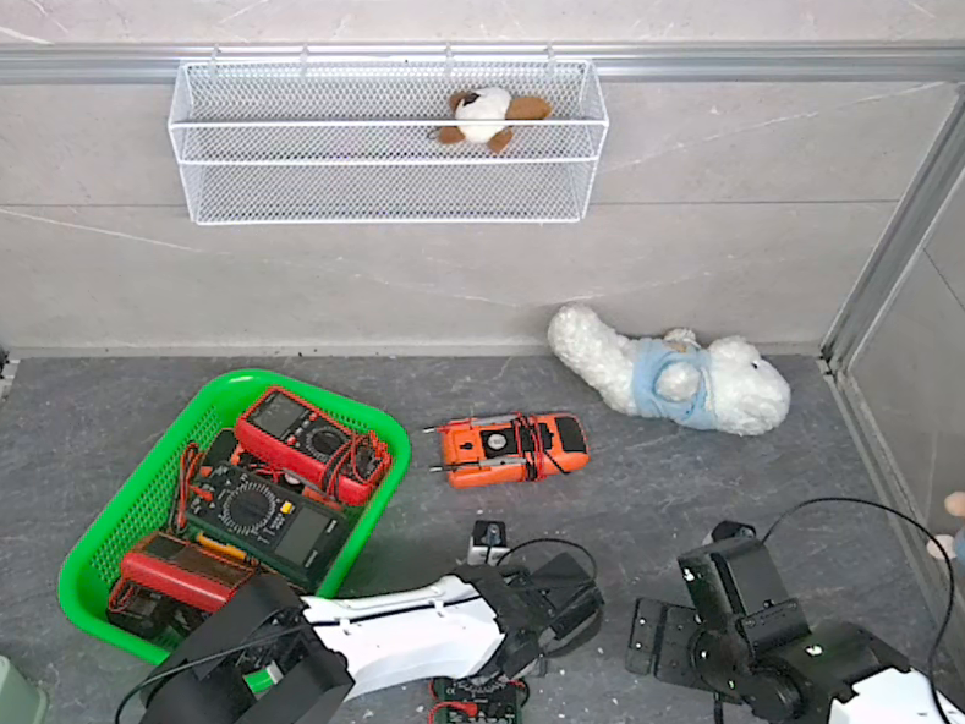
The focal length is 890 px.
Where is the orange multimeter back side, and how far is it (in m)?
(491, 451), 1.076 m
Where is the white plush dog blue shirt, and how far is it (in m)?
(647, 378), 1.085 m
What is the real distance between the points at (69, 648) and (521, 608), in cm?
51.5
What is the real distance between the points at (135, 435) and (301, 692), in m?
0.696
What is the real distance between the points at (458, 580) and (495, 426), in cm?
42.9
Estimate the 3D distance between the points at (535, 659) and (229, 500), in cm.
39.9
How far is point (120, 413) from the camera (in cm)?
116.6
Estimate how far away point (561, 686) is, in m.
0.928
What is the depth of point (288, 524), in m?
0.958
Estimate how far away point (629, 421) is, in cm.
114.9
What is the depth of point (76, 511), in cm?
106.6
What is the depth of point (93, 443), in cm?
113.5
